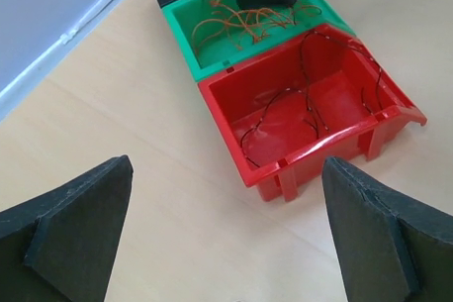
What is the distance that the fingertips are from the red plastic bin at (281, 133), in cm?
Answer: 26.9
